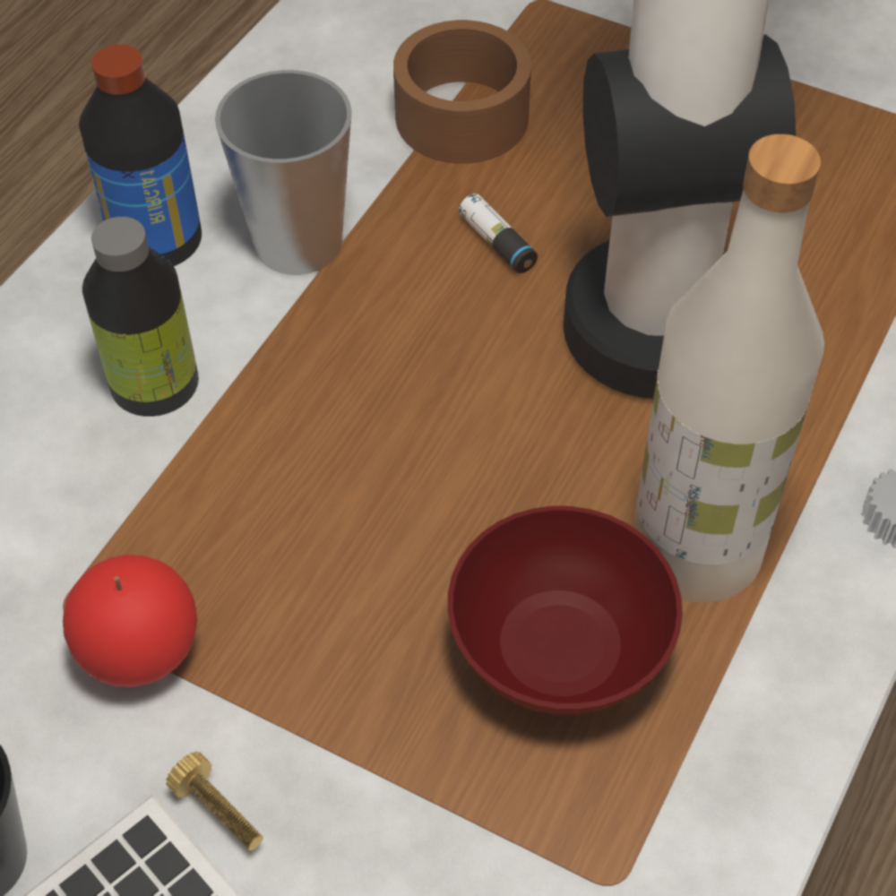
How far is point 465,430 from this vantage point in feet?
3.13

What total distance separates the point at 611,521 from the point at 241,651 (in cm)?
21.6

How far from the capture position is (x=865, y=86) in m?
1.14

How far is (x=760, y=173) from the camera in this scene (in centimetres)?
65.5

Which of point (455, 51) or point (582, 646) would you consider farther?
point (455, 51)

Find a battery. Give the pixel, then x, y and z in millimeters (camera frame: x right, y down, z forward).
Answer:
[498, 233], at (33, -141, 1027)

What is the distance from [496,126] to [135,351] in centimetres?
31.4

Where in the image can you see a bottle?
(139, 321)

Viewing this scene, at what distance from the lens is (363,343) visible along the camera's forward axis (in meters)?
0.99

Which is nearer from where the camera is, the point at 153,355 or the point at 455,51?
the point at 153,355

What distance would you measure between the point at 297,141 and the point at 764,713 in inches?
18.47

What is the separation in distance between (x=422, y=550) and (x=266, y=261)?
245 mm

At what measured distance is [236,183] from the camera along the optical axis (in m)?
0.98

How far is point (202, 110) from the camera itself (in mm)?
1127

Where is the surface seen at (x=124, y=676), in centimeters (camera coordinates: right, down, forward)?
(-16.9, 11.9, 81.5)

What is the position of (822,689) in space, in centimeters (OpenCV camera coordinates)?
(20.3, 13.1, 85.0)

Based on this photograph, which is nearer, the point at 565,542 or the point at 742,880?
the point at 742,880

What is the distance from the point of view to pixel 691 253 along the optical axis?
0.89 m

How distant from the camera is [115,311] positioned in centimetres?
88.8
